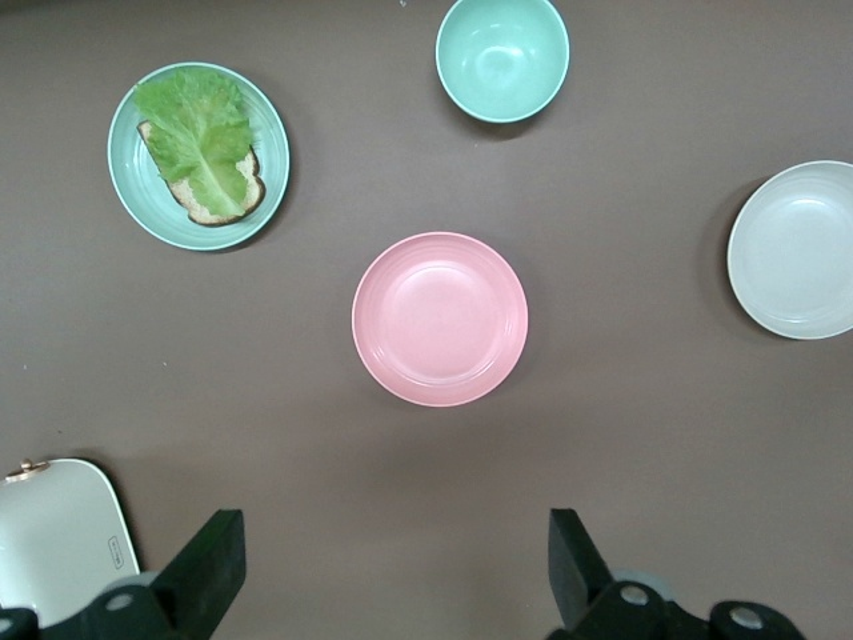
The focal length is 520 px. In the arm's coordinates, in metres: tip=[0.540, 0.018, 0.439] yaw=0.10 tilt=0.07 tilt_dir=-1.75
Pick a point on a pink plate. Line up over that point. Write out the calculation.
Pink plate: pixel (440, 307)
Where the gripper would land: (429, 320)
Offset right in the image: about 0.013 m
Offset up in the image: about 0.016 m
Image right, in the arm's axes = (cos(yaw), sin(yaw)) = (cos(0.10), sin(0.10)) = (0.995, 0.100)
Image up, in the arm's axes = (-sin(yaw), cos(yaw)) = (-0.100, 0.995)
Move = offset right * image right + offset up * image up = 0.013 * (0.995, 0.100) + 0.016 * (-0.100, 0.995) = (0.011, 0.017) m
Target = tip + move = (0.540, 0.018) + (0.011, 0.017) = (0.551, 0.035) m
Distance to move = sqrt(0.011^2 + 0.017^2) = 0.02025 m
Already lined up (within 0.02 m)? 0.02025 >= 0.02, so no
